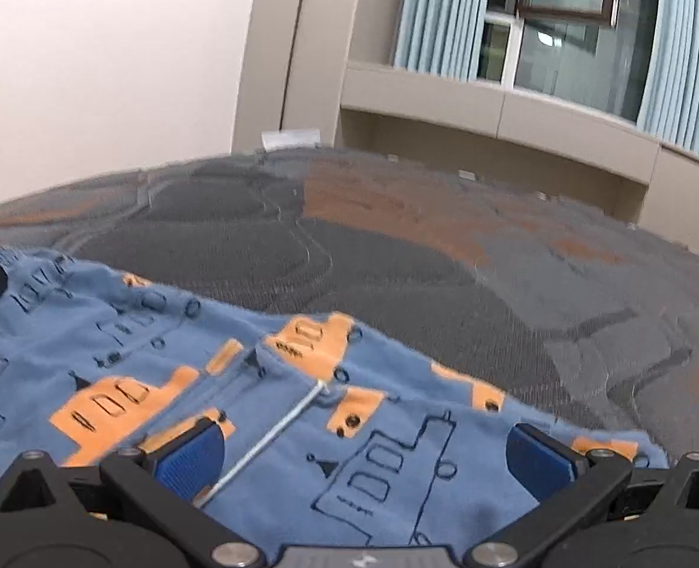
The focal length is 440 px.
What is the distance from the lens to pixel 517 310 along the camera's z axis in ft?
1.32

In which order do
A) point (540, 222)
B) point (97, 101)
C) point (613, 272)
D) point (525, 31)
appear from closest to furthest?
point (613, 272)
point (540, 222)
point (97, 101)
point (525, 31)

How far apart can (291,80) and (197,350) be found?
6.005 ft

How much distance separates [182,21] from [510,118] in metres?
1.35

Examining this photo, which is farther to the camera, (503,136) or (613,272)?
(503,136)

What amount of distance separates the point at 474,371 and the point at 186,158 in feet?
5.79

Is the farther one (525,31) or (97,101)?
(525,31)

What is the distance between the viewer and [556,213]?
37.63 inches

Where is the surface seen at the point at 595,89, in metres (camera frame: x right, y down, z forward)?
(1.268, -1.061, 1.925)

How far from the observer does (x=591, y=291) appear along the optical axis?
1.624ft

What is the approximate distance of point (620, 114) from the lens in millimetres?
1885

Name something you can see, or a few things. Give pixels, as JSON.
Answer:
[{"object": "thin white cord", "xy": [272, 437]}]

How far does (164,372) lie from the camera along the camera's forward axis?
0.22 metres

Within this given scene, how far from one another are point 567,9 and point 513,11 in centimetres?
31.5

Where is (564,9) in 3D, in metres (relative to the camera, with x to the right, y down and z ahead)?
(1.009, -1.367, 1.673)

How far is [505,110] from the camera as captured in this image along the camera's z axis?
1560 millimetres

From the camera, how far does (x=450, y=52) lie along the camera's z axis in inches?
74.84

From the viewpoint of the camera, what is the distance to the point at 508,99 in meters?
1.54
